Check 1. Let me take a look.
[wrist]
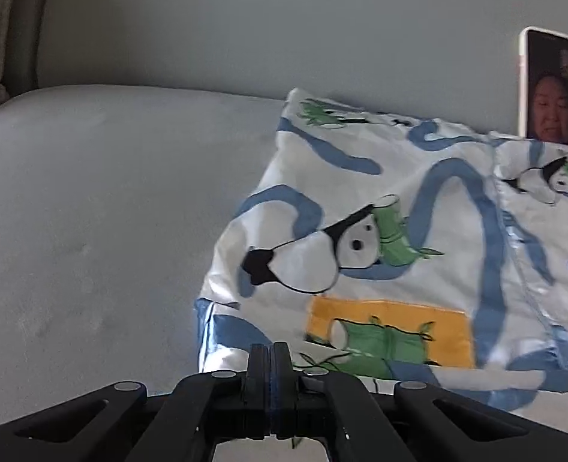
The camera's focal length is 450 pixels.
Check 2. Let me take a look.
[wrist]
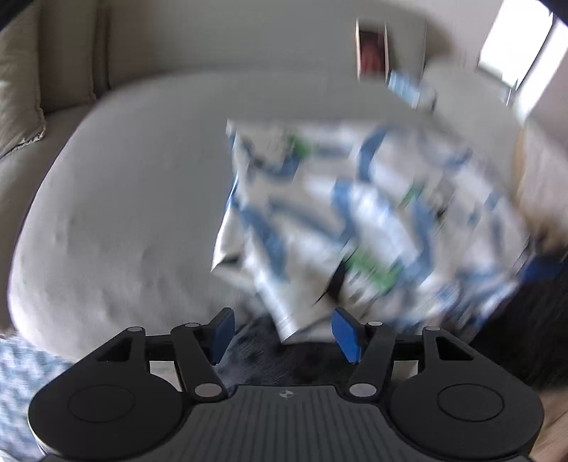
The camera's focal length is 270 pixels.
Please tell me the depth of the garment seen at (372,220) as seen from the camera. Its depth is about 27.1cm.
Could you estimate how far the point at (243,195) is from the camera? The point at (243,195) sits about 26.7cm away.
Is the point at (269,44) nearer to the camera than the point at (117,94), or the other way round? the point at (117,94)
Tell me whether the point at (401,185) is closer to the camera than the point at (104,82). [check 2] Yes
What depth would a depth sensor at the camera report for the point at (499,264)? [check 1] The point at (499,264) sits about 30.4cm away.
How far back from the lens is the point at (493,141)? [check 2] Roughly 44.2cm from the viewpoint.
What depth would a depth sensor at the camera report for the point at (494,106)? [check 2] 47.0cm from the camera.
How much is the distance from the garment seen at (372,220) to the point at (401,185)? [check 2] They're about 7.4cm apart.
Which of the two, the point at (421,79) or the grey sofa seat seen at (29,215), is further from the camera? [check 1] It would be the point at (421,79).
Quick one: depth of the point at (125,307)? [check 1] I'd say 24.2cm.
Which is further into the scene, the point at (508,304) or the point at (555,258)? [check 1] The point at (555,258), by depth.
